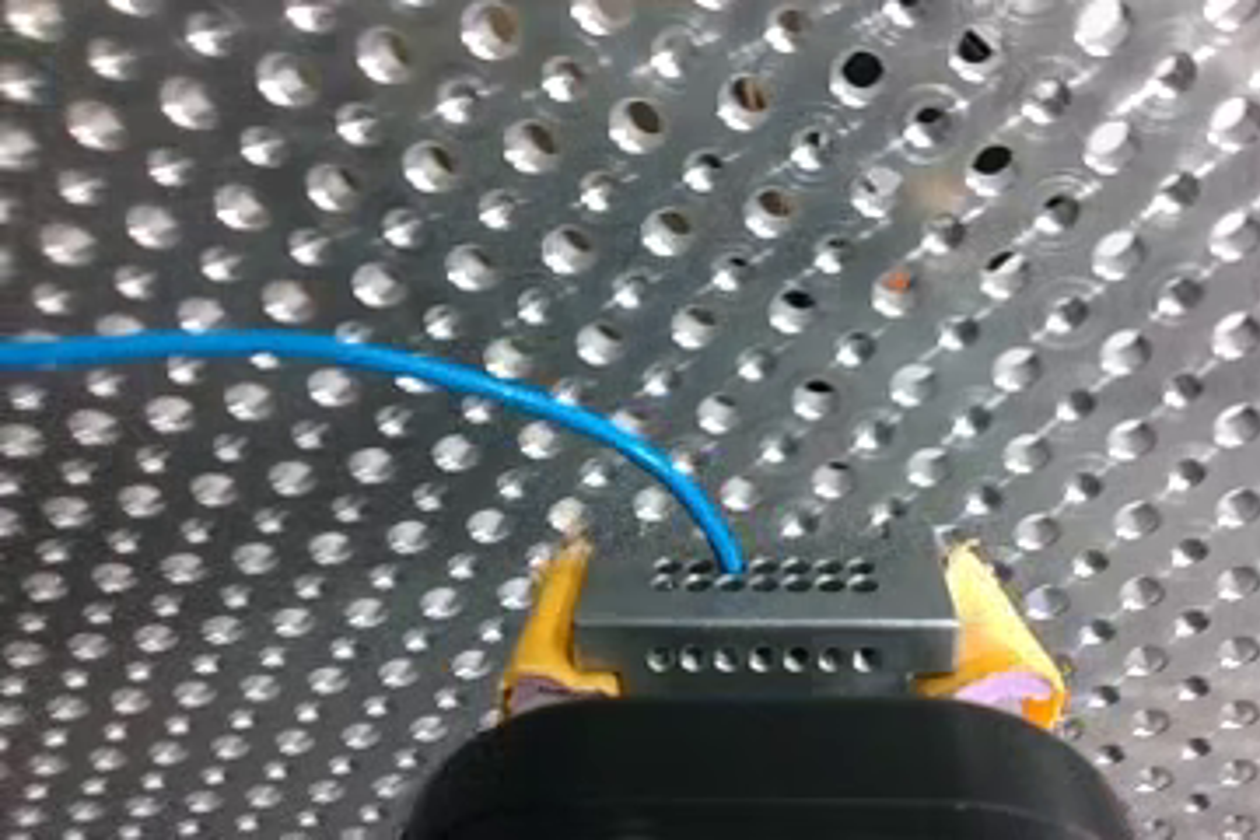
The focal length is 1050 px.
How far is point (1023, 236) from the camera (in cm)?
19.2
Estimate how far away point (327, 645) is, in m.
0.265
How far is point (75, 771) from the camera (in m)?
0.303
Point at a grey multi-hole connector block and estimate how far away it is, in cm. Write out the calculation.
Location: (831, 621)
Edge pixels: (574, 624), (952, 609)
Span in the image = √((952 − 574)² + (624 − 609)²) = 378 px
Actual span ≈ 4.1 cm
Distance = focal length × actual span ÷ span in the image = 1050 × 4.1 ÷ 378 = 11.4 cm
